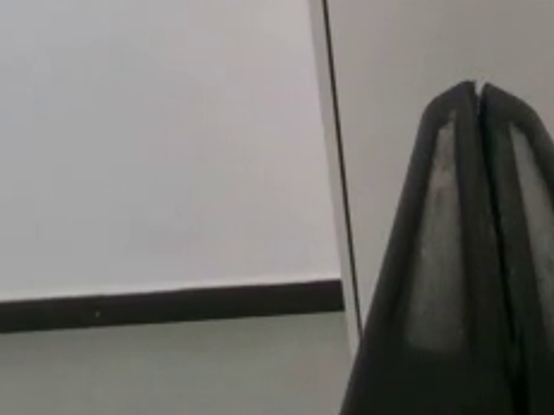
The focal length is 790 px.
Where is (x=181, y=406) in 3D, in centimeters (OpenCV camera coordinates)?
(-13.2, 28.7, 122.0)

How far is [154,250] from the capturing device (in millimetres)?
1194

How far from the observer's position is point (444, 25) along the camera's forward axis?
1.739ft

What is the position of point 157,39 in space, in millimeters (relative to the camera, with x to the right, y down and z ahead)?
(-132, -192, 922)

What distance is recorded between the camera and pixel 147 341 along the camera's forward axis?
129.5cm

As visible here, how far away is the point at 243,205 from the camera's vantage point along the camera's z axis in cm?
111.8

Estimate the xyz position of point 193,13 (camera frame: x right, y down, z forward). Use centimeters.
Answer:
(-9.0, -21.6, 89.1)

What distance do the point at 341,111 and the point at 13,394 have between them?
2.917ft

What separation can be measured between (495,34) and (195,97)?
50.8 centimetres

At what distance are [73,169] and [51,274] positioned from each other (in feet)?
0.750

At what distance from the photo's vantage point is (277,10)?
0.882m

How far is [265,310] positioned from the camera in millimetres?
1275

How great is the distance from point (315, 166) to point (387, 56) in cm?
50.2

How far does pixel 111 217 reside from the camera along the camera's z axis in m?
1.145

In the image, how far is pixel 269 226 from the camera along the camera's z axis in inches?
45.30

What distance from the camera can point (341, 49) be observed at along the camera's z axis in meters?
0.544

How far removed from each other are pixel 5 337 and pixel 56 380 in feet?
0.409

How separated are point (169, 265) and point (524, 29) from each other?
2.575 feet
